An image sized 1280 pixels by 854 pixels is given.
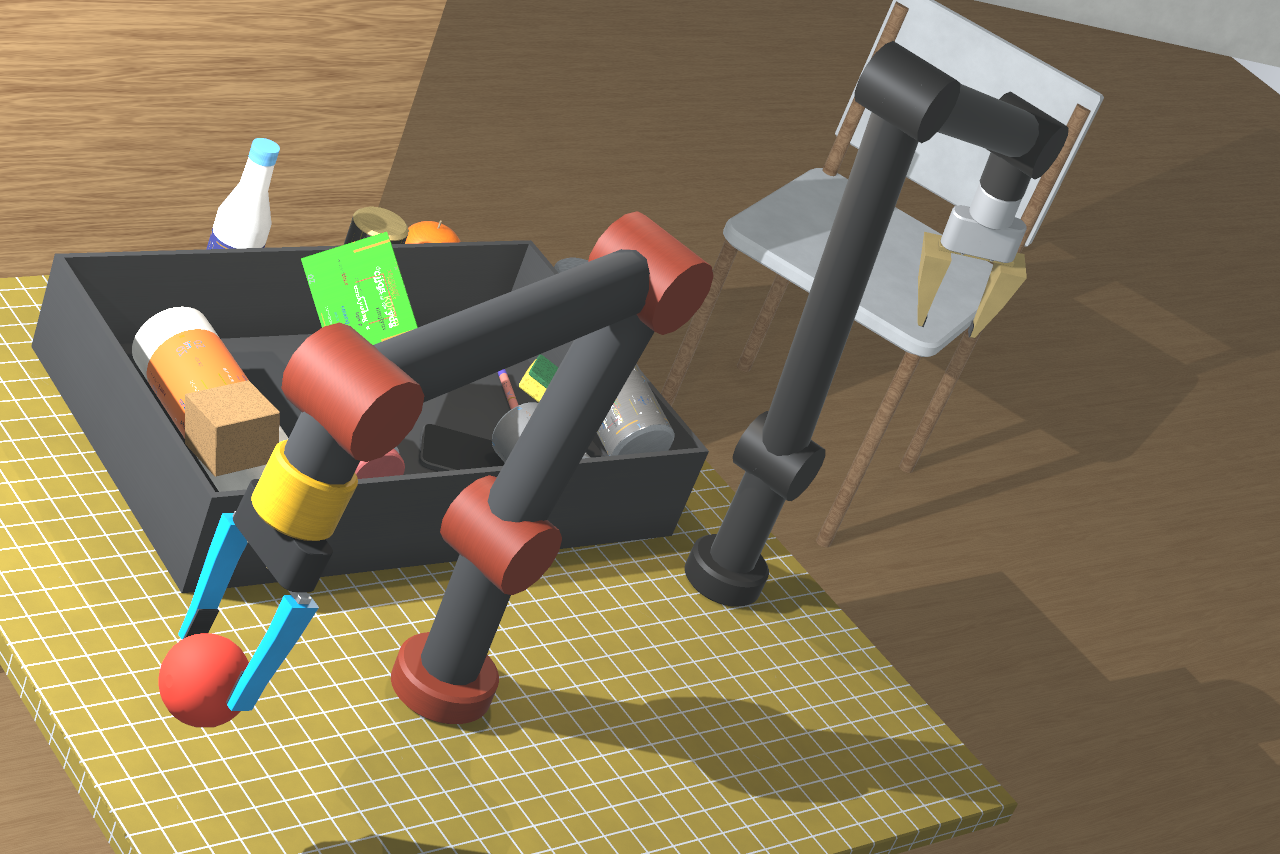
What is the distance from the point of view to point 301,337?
2.892m

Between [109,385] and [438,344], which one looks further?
[109,385]

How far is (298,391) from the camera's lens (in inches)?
79.28

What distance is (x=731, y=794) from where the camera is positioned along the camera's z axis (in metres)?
2.503

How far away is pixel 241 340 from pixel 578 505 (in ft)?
1.451

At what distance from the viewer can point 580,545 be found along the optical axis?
9.027 ft

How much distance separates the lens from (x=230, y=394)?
251.1 centimetres

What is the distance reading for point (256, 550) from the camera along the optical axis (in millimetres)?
2079

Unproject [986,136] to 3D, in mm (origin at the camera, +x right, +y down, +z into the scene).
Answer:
(348, -292, 2566)

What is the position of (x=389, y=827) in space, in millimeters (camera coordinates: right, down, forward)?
(-226, 361, 2303)

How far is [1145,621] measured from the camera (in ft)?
15.673

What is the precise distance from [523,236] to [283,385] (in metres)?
3.151

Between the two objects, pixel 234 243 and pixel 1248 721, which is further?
pixel 1248 721

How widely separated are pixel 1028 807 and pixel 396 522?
1924 mm

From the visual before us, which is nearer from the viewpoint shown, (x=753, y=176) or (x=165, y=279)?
(x=165, y=279)

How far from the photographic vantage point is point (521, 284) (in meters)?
3.016

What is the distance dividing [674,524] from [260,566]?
51.7 cm
